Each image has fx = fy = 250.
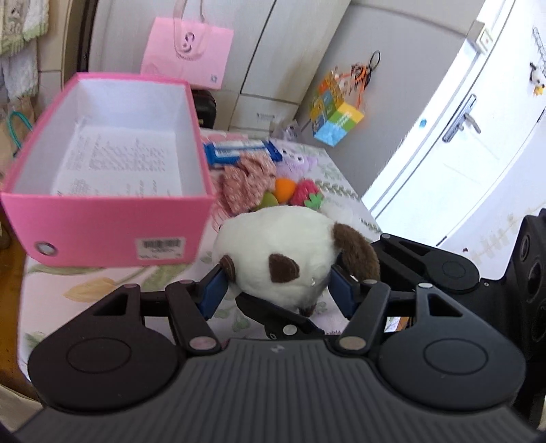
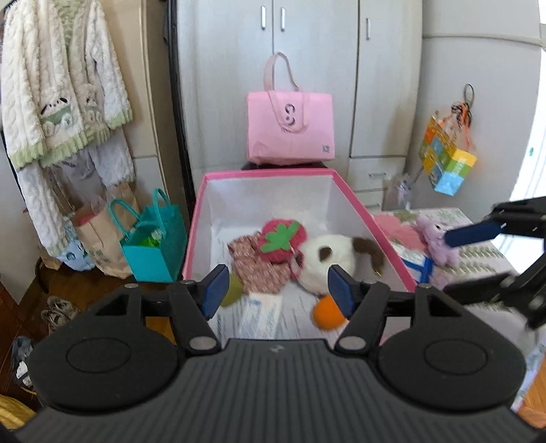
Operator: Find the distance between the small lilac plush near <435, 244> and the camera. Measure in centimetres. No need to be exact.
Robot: Approx. 36 cm
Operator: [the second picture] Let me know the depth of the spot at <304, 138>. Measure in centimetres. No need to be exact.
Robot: Approx. 89 cm
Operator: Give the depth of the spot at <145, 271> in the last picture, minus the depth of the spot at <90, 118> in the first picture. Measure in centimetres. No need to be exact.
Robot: 53 cm
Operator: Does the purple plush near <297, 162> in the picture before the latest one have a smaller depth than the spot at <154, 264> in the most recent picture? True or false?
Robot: True
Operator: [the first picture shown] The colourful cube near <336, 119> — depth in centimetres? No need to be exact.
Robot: Approx. 88 cm
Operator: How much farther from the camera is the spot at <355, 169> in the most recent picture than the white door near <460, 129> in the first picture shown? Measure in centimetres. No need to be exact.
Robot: 46 cm
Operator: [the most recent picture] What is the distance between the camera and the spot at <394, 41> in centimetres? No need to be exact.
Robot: Approx. 84 cm
